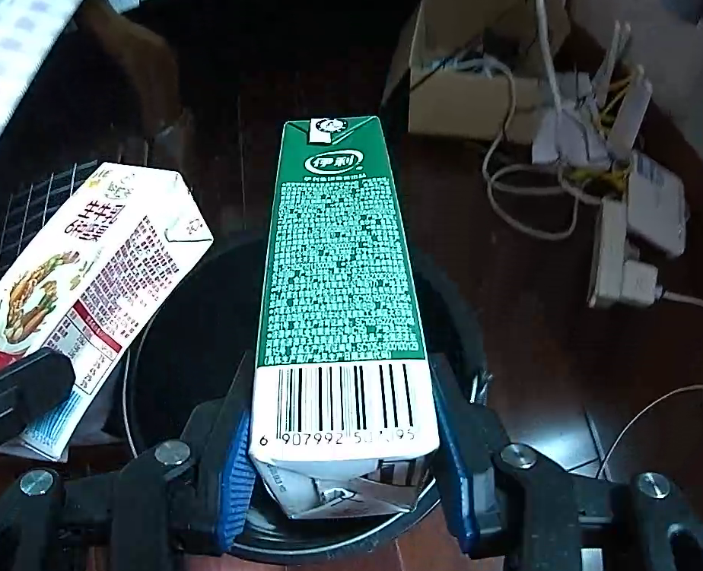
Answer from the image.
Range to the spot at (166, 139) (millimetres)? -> I'd say 638 millimetres.
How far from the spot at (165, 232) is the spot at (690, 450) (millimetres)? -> Around 584 millimetres.
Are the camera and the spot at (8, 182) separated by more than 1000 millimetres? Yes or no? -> No
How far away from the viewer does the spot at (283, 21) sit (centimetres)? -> It's about 93.0 centimetres away.
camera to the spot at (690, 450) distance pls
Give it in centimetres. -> The camera is 42.4 centimetres from the spot at (690, 450).
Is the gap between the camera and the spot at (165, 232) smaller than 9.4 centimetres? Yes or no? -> No
